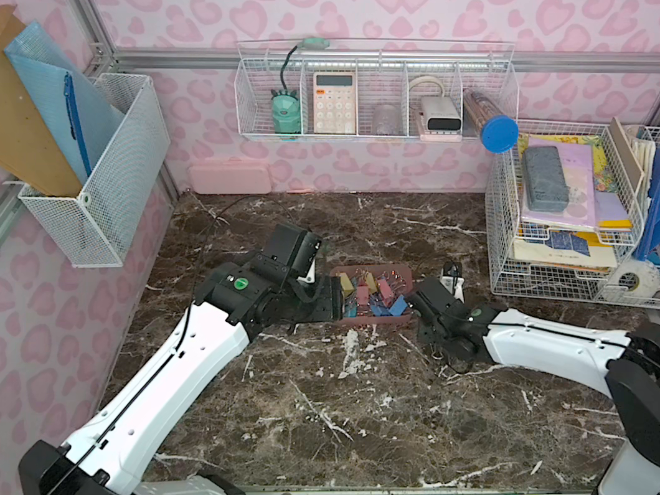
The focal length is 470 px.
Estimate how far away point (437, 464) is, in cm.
81.1
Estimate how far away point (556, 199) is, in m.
0.869
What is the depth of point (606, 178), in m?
0.964
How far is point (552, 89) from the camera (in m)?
1.041
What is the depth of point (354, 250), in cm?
111.6
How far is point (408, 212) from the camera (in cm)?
119.0
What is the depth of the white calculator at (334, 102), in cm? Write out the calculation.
True size ≈ 12.9 cm
Endpoints: (334, 71), (334, 134)
Apparent size = 134 - 71 = 63 px
Depth = focal length · true size / apparent size = 470 · 12.9 / 63 = 96.2 cm
